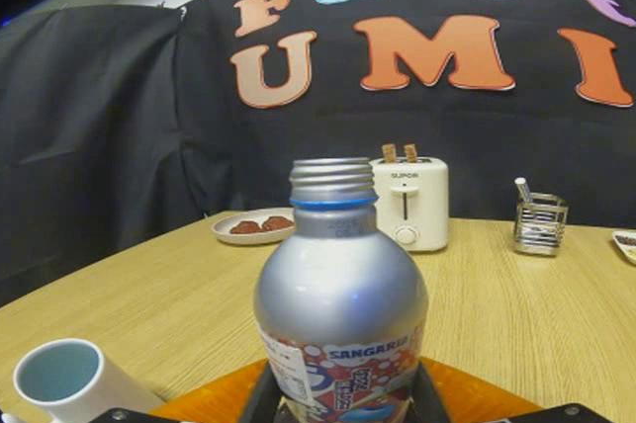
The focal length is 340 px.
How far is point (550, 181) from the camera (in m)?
0.595
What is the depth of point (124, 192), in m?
0.904
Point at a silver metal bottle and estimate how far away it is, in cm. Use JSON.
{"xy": [339, 298], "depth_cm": 8.0}
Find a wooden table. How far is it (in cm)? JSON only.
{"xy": [585, 328], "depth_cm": 22.1}
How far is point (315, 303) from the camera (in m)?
0.080
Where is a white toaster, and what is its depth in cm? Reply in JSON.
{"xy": [410, 202], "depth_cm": 42.1}
